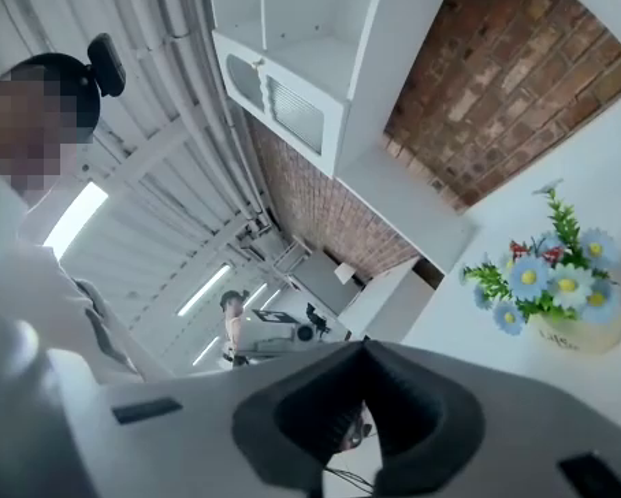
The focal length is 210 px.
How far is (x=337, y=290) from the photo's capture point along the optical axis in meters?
2.566

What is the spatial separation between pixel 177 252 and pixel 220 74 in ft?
8.343

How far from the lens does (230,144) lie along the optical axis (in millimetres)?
1824

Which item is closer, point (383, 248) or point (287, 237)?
point (383, 248)

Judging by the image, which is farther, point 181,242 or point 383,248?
point 181,242

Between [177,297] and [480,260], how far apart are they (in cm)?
398.2

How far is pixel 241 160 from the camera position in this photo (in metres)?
2.132

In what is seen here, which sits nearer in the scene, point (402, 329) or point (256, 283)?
point (402, 329)

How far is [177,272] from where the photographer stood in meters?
3.308

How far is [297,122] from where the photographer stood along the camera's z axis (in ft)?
1.993

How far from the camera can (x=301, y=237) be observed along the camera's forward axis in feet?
11.161

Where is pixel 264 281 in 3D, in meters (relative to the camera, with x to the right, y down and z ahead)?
(-1.140, 0.790, 5.190)

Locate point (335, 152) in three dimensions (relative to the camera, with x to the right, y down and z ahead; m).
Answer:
(0.064, -0.275, 0.551)

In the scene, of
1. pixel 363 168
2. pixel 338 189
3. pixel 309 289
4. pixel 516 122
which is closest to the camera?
pixel 516 122

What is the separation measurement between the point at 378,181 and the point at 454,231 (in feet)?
1.106

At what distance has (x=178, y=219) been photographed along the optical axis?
2.561 m

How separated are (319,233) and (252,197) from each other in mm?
1028

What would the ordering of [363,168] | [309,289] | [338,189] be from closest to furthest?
[363,168], [338,189], [309,289]

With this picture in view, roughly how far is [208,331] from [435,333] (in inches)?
197.60

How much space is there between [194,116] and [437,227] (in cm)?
176.8

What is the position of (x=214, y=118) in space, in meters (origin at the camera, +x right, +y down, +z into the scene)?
(-0.797, -0.989, 1.441)

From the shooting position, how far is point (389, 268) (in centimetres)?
170.1

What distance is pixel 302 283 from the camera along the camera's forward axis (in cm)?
266.7
